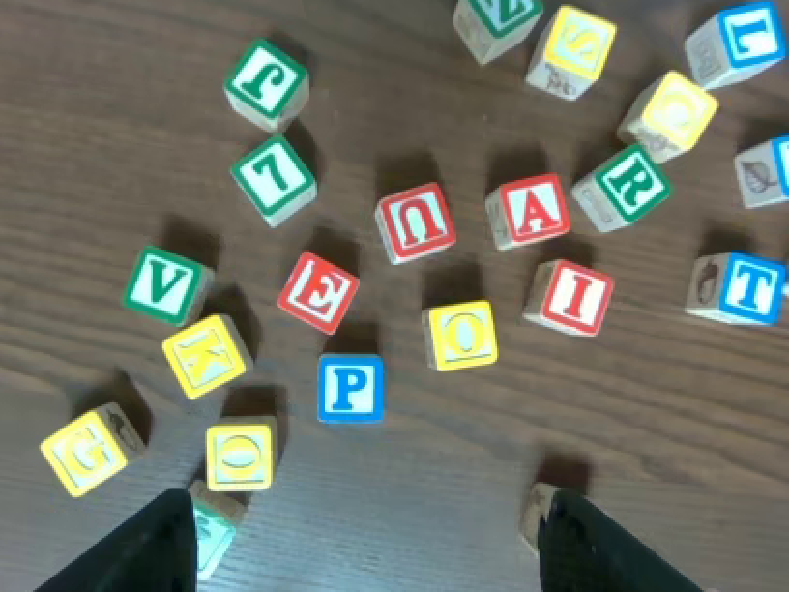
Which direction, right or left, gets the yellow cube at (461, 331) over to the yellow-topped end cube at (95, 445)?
left
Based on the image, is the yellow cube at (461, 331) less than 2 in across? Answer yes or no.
yes
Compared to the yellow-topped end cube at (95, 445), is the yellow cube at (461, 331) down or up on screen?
up
